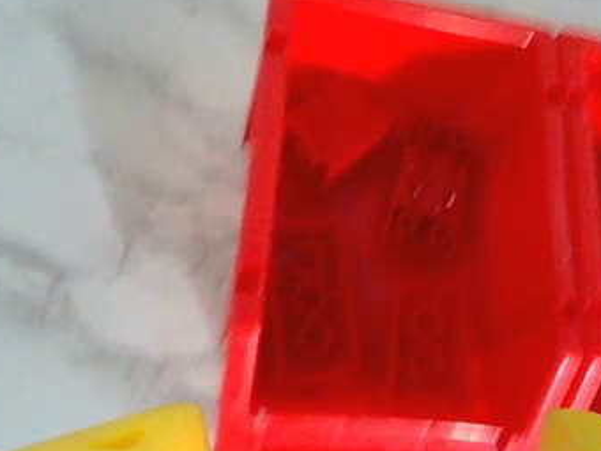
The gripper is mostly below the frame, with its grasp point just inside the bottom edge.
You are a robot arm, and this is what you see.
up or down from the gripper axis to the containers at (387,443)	Down.
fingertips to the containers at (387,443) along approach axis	11.2 cm.
